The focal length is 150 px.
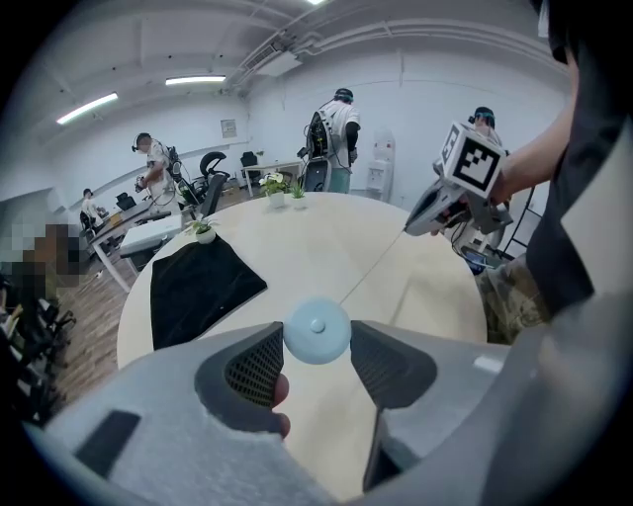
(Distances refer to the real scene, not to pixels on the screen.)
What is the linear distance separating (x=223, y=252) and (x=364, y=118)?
2911 millimetres

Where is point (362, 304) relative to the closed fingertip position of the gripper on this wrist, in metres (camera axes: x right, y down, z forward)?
(0.069, 0.042, 0.127)

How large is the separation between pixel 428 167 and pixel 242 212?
2.501 m

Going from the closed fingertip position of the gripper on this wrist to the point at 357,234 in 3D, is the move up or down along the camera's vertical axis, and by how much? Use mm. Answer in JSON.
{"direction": "up", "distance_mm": 94}

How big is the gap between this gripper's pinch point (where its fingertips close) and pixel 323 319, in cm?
0.9

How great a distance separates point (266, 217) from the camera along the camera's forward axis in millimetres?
548

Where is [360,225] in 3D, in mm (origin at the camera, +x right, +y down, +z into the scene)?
(139, -73, 465)

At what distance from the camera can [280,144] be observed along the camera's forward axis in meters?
3.344

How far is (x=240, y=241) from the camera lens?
416 mm

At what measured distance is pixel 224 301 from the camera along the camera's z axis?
229 millimetres

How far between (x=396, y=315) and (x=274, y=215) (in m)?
0.511

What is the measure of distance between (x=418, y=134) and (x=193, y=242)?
9.136 feet

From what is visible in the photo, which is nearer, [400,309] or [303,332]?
[303,332]

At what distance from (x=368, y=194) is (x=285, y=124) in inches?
106.87

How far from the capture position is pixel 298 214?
556mm

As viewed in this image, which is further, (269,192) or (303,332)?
(269,192)

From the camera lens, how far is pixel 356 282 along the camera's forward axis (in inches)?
10.99

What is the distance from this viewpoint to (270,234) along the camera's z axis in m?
0.441

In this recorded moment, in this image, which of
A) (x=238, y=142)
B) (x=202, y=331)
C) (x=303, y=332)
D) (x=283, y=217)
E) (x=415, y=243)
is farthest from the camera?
(x=238, y=142)

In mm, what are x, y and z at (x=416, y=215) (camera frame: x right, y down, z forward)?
(182, -60, 240)

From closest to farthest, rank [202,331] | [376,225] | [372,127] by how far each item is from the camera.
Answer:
[202,331] → [376,225] → [372,127]

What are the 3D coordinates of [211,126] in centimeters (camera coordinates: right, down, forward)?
(-301.7, -350.6, 298.7)

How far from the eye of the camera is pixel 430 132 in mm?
1494

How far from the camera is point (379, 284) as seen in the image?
270 millimetres

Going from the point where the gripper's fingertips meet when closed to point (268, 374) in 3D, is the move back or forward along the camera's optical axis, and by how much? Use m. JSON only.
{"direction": "back", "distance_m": 0.028}

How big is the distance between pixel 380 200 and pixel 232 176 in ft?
14.836

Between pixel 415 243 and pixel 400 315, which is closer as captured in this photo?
pixel 400 315
